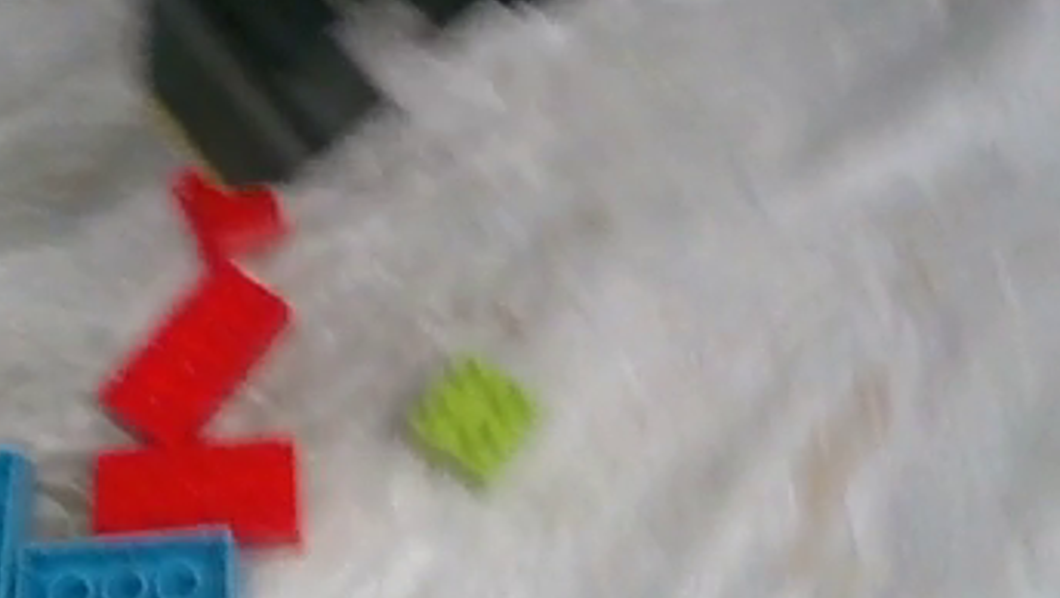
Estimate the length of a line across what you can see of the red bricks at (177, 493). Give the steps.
Real size ≈ 6.3 cm
Edge pixels: (93, 493), (297, 493)
Apparent size = 297 - 93 = 204 px
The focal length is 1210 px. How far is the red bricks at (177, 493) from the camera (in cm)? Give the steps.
Distance = focal length · real size / apparent size = 1210 · 6.3 / 204 = 37.4 cm
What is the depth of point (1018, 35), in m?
0.472
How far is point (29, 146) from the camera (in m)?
0.471
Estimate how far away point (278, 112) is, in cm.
26.9
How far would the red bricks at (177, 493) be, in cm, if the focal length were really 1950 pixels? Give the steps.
Distance = focal length · real size / apparent size = 1950 · 6.3 / 204 = 60.2 cm
